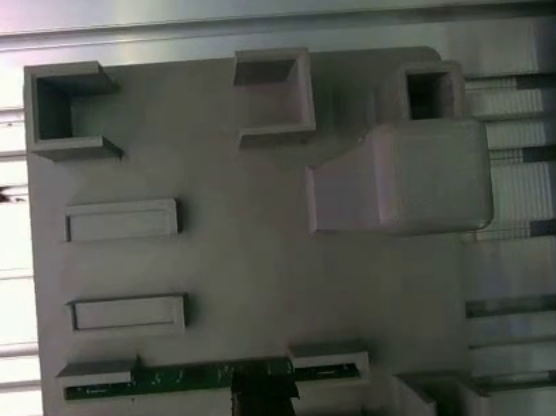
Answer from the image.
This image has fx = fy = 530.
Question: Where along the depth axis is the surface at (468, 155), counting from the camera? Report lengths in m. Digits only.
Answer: 0.136

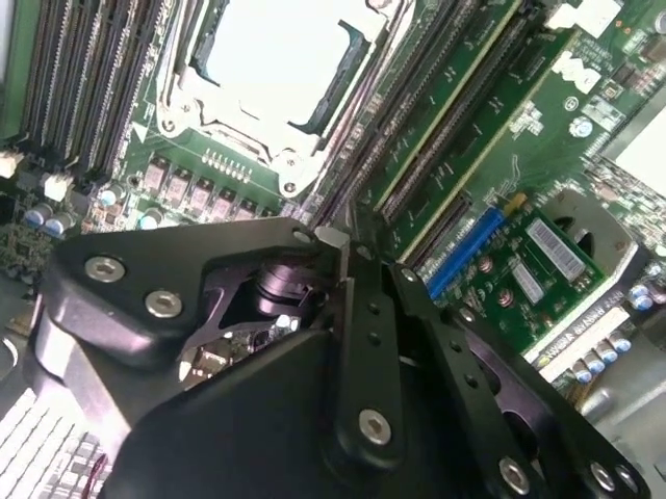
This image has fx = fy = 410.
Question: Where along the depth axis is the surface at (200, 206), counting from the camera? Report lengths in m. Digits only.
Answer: 0.188

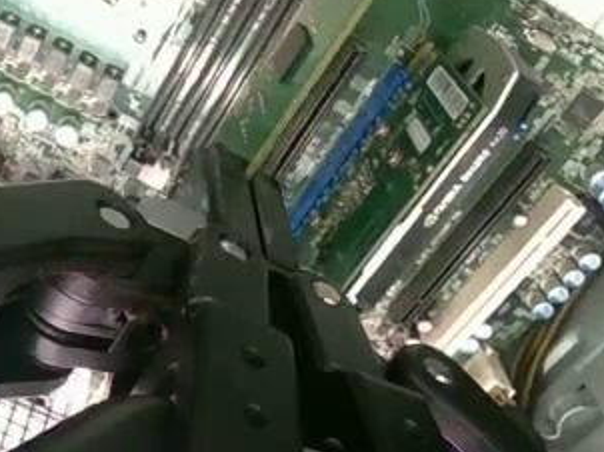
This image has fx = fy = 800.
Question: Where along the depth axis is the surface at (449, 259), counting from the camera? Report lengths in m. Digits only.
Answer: 0.329

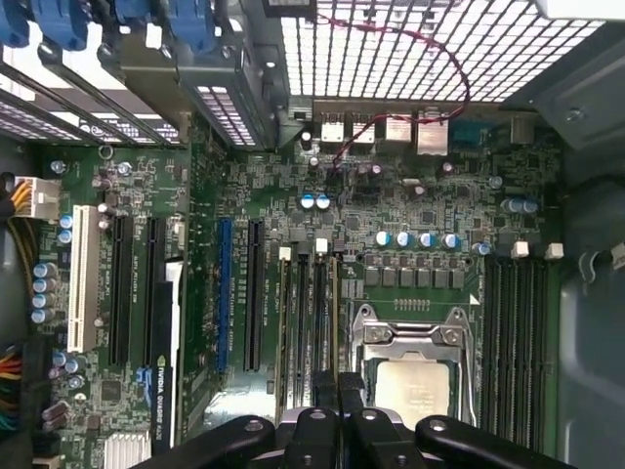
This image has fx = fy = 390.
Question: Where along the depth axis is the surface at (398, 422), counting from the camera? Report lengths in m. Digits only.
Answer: 0.108

